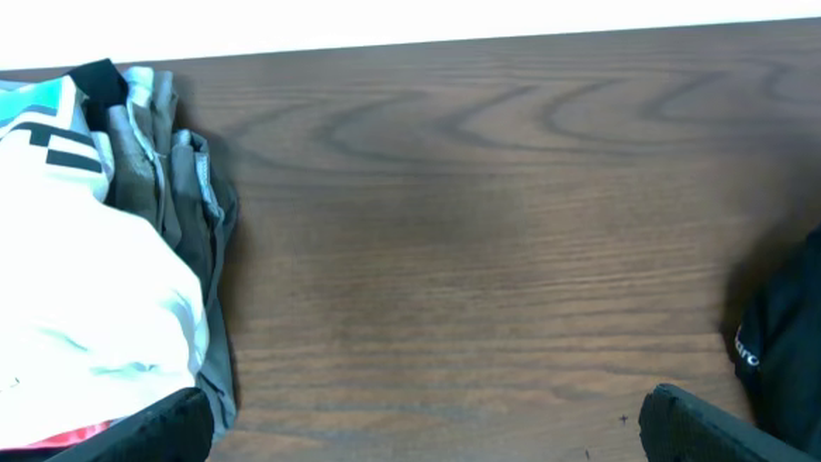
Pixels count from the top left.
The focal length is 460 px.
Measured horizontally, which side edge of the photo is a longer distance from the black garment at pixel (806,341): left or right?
left

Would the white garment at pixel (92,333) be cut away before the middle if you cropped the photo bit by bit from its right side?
no

